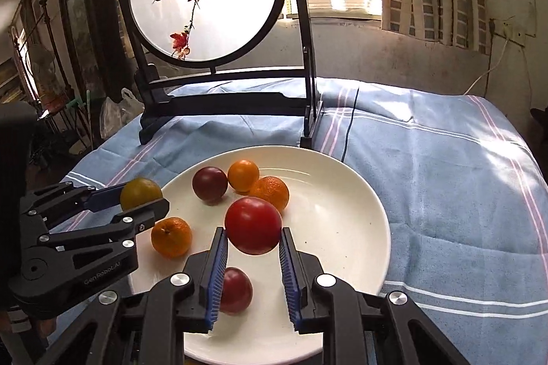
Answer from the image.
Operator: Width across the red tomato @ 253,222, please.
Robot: Approx. 2.8 cm.
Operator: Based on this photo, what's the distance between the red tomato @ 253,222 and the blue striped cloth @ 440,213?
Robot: Approx. 24.3 cm.
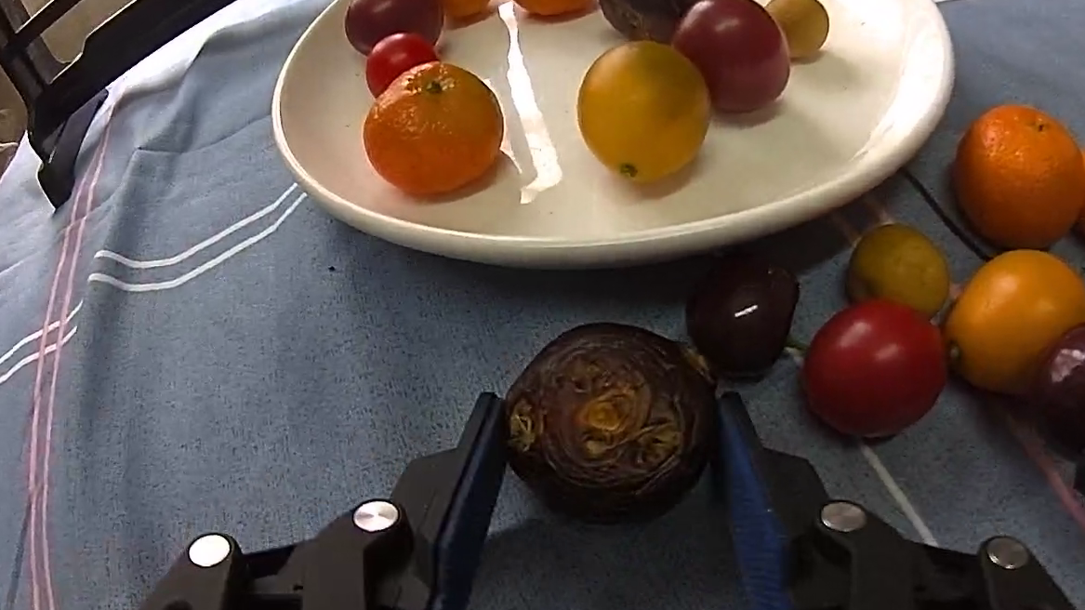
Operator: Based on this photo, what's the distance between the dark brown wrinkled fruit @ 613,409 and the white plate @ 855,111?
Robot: Approx. 13.6 cm.
